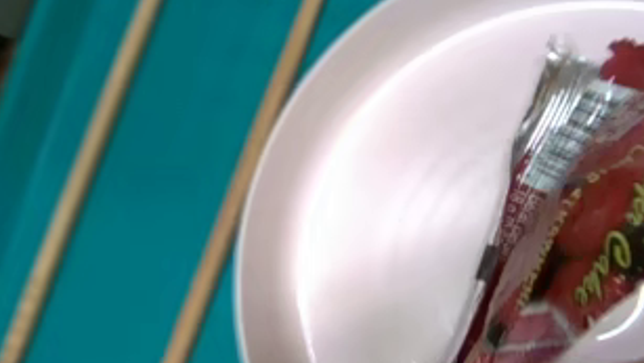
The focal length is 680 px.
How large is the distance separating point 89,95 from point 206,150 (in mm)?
55

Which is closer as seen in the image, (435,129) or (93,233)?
(435,129)

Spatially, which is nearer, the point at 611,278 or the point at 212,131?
the point at 611,278

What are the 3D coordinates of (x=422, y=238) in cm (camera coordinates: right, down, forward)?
(2.9, 1.7, 20.2)

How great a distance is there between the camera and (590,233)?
16.4 cm

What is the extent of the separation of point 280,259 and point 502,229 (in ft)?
0.210

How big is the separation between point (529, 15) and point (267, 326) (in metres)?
0.117

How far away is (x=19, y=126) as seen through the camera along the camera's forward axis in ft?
0.817

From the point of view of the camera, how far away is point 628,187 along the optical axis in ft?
0.526

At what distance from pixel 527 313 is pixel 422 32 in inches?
3.36

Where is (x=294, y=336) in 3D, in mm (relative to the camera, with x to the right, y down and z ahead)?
(-9, 46, 203)

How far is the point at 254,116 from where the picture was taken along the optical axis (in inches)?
9.01

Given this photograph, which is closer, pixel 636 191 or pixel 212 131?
pixel 636 191

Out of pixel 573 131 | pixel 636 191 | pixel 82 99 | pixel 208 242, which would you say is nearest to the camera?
pixel 636 191

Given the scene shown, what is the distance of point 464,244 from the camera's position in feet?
0.653

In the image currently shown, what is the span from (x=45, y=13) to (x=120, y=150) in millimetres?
62

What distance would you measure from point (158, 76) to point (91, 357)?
0.103m

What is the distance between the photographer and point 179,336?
21.9 centimetres

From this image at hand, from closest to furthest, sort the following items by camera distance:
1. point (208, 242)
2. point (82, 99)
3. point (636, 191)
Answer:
point (636, 191), point (208, 242), point (82, 99)

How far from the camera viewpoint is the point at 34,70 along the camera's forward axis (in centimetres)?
25.0

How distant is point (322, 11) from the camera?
0.229 metres

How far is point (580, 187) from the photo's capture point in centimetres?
16.9

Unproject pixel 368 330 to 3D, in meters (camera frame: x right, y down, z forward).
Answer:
(0.013, 0.044, 0.201)
